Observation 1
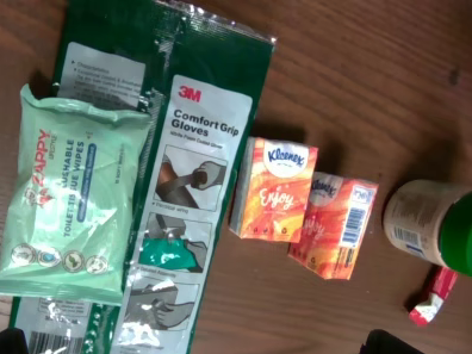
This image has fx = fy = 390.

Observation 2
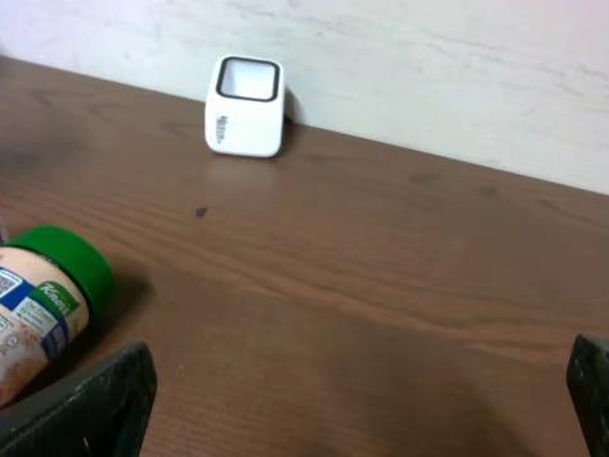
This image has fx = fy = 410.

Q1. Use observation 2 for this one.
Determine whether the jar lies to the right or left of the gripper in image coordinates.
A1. Left.

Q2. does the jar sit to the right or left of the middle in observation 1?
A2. Right.

